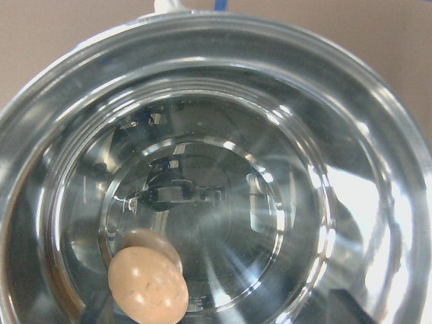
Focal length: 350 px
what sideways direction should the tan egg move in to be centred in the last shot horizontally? right
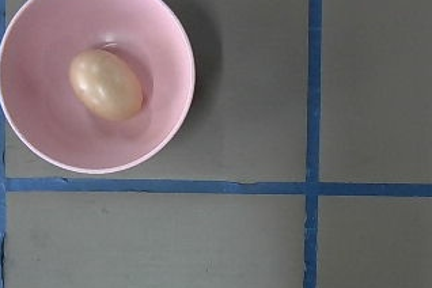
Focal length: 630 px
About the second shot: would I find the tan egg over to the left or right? left
